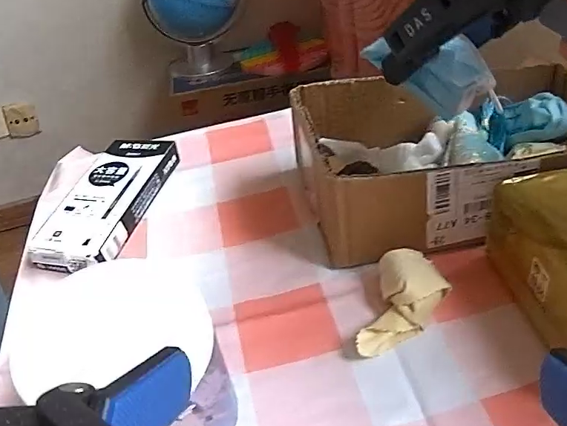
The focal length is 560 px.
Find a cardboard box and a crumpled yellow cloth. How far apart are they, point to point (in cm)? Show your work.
Cardboard box: at (372, 199), depth ≈ 32.0 cm
Crumpled yellow cloth: at (398, 311), depth ≈ 30.7 cm
Difference across the image ≈ 6.4 cm
Depth difference = 32.0 - 30.7 = 1.3 cm
Total distance = √(difference across the image² + depth difference²) = √(6.4² + 1.3²) = 6.5 cm
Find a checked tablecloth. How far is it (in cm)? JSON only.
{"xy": [298, 311], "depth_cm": 32.8}
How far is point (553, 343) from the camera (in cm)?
28.2
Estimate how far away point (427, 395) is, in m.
0.274
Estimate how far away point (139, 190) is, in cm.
40.4
